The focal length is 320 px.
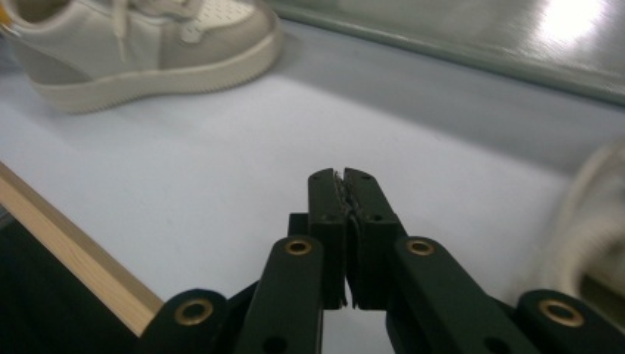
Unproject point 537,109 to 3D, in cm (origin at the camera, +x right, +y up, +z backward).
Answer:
(13.0, 3.8, -18.3)

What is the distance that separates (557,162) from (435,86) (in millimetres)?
80

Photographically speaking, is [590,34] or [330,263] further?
[590,34]

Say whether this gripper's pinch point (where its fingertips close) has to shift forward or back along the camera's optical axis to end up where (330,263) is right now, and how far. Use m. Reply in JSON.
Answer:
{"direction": "back", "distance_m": 0.037}

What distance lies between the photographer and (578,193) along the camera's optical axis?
146 mm

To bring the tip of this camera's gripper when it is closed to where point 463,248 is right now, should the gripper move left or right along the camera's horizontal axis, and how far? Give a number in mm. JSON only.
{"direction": "right", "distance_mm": 57}

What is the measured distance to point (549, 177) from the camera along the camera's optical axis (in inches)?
6.13

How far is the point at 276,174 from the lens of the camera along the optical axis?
17.0 cm

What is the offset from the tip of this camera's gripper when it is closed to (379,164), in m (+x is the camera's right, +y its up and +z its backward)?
(0.027, 0.013, -0.056)

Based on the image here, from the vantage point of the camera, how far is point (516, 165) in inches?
6.34

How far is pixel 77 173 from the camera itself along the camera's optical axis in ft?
0.60

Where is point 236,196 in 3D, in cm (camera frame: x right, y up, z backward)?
(-3.8, -1.0, -16.3)

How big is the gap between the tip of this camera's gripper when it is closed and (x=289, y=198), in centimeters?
5.2

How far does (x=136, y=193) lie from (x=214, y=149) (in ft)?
0.15

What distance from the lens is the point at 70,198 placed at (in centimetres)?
17.1

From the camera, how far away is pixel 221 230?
5.99 inches

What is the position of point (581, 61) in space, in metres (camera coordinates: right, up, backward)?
(0.174, 0.075, -0.206)

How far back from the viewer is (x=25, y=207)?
0.17 m

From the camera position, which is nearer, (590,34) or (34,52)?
(34,52)

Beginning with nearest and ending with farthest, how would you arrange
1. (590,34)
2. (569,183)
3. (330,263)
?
1. (330,263)
2. (569,183)
3. (590,34)

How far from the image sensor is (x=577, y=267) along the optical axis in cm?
11.2

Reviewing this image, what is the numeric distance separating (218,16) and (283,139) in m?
0.09

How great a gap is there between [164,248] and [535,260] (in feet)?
0.54

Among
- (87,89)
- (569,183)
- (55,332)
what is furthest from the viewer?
(87,89)

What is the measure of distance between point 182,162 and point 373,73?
0.444ft

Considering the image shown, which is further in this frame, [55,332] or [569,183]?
[569,183]

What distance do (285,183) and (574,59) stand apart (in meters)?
0.21
